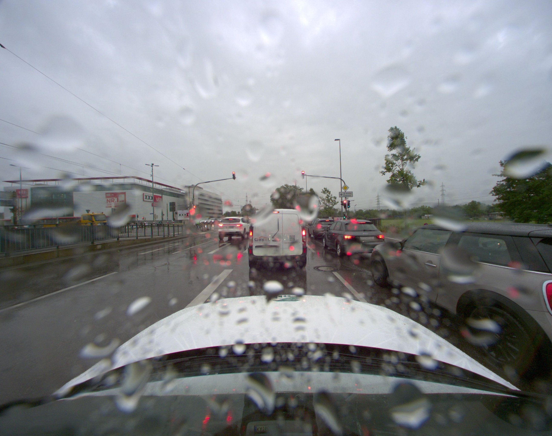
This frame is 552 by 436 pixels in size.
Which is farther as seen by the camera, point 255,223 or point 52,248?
point 52,248

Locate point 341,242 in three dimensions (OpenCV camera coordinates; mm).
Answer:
(2255, 933, 7578)

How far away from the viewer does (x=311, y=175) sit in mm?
23399

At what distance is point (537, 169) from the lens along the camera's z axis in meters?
29.0

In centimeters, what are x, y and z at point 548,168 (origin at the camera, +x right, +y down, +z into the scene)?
(3386, -596, 2599)

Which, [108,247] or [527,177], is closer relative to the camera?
[108,247]

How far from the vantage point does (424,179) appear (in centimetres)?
1516

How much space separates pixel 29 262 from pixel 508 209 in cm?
4782

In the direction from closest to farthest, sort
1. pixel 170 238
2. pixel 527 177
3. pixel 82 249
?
pixel 82 249, pixel 170 238, pixel 527 177

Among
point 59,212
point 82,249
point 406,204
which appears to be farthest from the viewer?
point 59,212

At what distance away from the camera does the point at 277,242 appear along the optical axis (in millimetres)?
5890

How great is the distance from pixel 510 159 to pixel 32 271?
48.3 meters

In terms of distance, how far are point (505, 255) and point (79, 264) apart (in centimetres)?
1238

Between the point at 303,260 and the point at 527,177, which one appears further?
the point at 527,177

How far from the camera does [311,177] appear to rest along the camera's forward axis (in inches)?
923

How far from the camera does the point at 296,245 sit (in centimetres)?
592

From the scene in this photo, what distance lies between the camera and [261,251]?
5.87 m

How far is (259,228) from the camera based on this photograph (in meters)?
5.93

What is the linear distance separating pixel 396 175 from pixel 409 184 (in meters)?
1.23

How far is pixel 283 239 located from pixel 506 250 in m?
4.37

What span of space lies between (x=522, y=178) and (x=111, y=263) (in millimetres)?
47596

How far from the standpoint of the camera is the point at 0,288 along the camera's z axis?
6.15 meters

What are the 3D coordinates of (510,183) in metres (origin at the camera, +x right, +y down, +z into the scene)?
(34.93, -5.04, 31.31)
